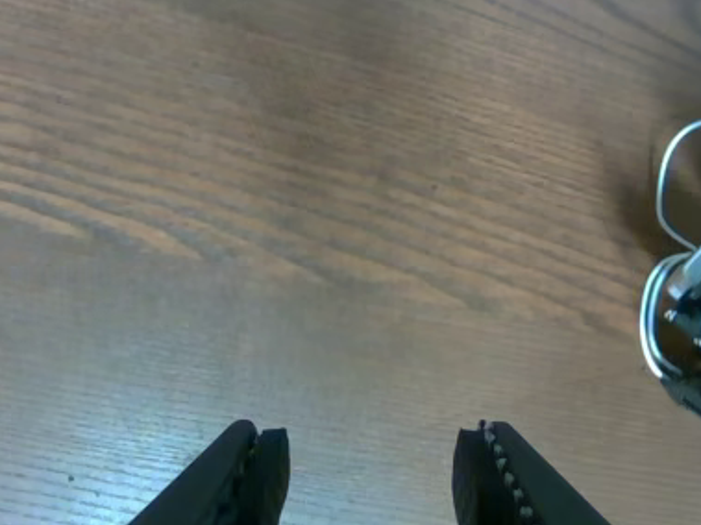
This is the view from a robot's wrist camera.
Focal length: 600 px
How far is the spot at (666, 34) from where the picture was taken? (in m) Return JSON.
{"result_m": 0.415}

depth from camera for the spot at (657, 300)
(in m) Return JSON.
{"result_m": 0.390}

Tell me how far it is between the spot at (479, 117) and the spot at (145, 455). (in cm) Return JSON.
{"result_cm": 28.3}

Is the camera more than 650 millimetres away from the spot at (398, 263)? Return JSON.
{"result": false}

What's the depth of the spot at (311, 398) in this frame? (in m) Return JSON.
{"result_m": 0.349}

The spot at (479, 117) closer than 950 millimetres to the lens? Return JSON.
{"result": true}

